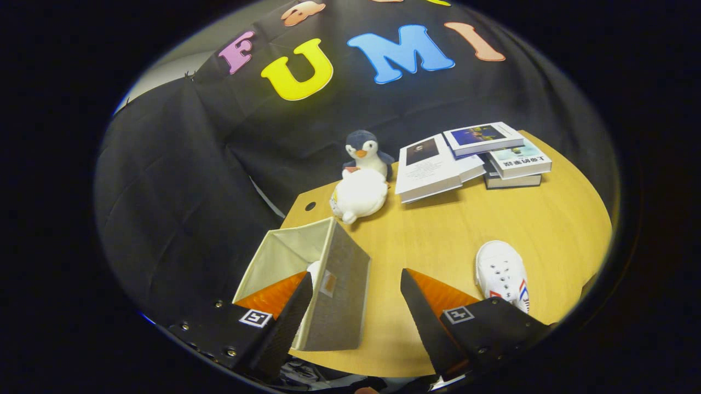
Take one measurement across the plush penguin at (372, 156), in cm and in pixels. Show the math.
True size: about 15.0 cm
Edge pixels: (348, 153), (394, 159)
Apparent size = sqrt((394 - 348)^2 + (159 - 153)^2) = 46 px
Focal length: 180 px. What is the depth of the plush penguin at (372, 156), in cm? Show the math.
Depth = focal length * true size / apparent size = 180 * 15.0 / 46 = 58.7 cm
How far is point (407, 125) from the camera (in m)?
0.661
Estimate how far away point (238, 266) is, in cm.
82.4
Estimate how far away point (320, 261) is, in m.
0.232
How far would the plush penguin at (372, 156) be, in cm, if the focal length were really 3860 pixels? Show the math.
Depth = focal length * true size / apparent size = 3860 * 15.0 / 46 = 1258.7 cm
